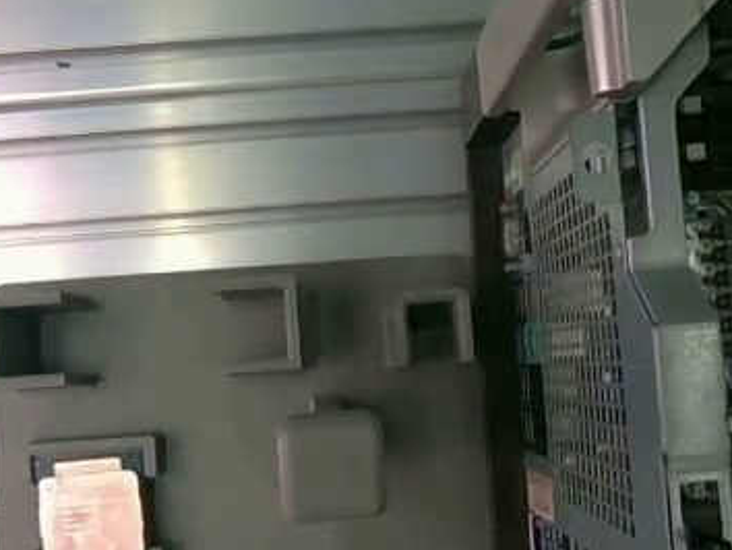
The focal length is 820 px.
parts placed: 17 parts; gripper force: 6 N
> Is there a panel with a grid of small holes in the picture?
Yes, there is.
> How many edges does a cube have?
12 edges
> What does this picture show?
It shows a grey surface with raised holders next to a ridged metal panel and a metal frame with a perforated grille.
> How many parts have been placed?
17 parts
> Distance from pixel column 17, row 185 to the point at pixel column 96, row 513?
15.2 centimetres.
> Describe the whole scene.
A shiny, ridged metal surface fills the upper left, above a dull grey surface with several raised bracket-like holders and a rounded block. A pale, brightly lit item sits at the lower left. Along the right is a metal chassis with a perforated panel and what look like electronic parts.
